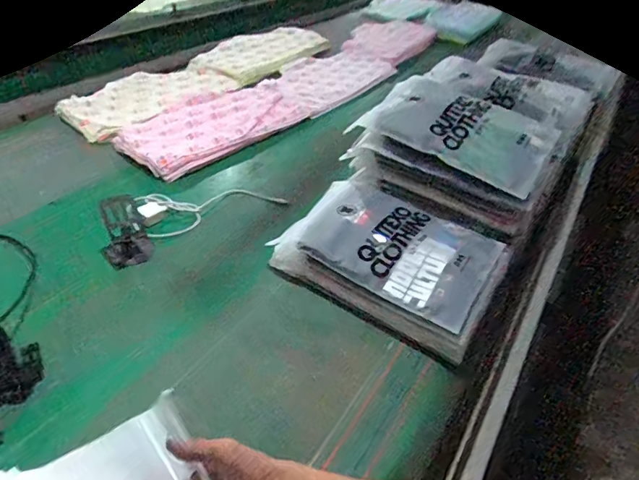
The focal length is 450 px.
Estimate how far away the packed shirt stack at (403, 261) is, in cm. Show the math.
Opposite edges: (265, 244), (468, 344)
True span ~ 40.9 cm
Apparent span = sqrt((468 - 265)**2 + (344 - 244)**2) = 226 px
Depth = focal length * true span / apparent span = 450 * 40.9 / 226 = 81.4 cm
